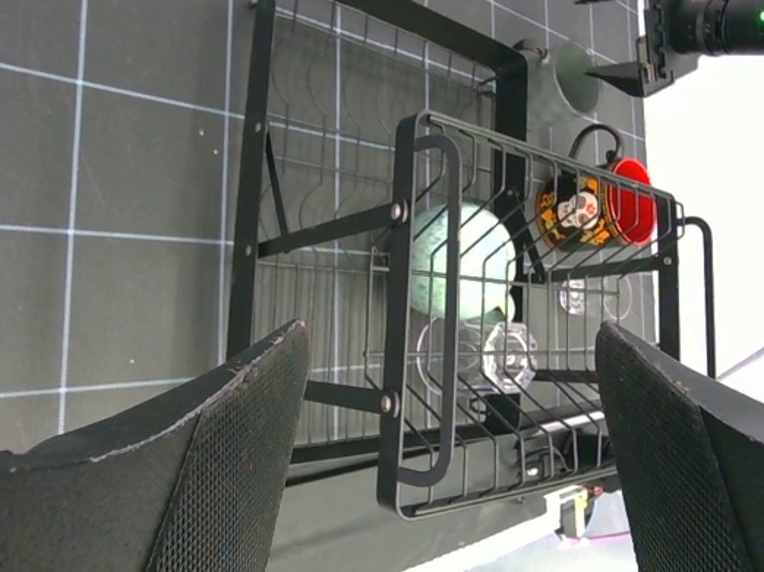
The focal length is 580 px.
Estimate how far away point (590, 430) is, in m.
0.748
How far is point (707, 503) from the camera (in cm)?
8.4
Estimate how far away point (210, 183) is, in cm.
46.2
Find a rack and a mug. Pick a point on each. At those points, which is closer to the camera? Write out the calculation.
Rack: pixel (347, 163), depth ≈ 55.1 cm
Mug: pixel (561, 91), depth ≈ 65.2 cm
Depths: 55.1 < 65.2
Answer: rack
